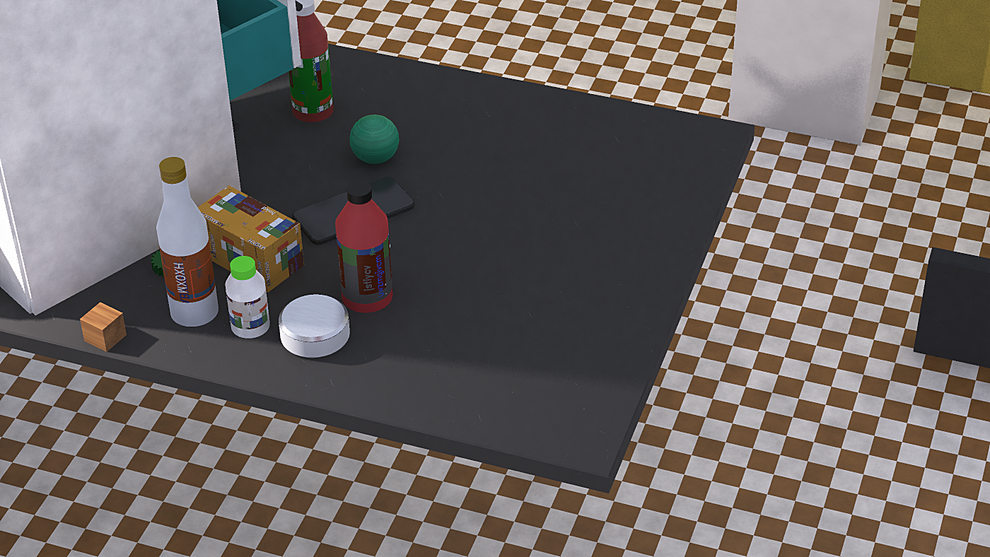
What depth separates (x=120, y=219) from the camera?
8.270 ft

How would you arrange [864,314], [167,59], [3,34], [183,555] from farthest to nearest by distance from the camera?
1. [864,314]
2. [183,555]
3. [167,59]
4. [3,34]

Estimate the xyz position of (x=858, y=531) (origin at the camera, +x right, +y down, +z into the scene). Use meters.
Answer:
(0.581, 0.405, 3.210)

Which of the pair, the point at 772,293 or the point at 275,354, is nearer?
the point at 275,354

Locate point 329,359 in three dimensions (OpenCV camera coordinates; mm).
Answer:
(-200, 98, 2434)

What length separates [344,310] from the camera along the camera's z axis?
2.448 m

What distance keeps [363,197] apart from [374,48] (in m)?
1.887

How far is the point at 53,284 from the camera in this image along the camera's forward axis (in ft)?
8.192

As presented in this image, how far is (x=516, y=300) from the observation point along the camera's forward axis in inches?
98.82

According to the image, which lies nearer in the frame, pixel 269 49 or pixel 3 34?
pixel 3 34

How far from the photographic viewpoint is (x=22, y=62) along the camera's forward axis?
2.291 meters

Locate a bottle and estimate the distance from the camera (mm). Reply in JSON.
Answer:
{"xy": [363, 251], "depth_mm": 2430}

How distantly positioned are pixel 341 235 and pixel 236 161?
26.1cm

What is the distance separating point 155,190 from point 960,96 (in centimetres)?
208.6

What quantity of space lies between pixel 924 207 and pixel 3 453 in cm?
175.6

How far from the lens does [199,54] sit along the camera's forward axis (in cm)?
247.4

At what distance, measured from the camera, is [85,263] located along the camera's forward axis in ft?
8.259

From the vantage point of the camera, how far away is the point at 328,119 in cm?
279.8
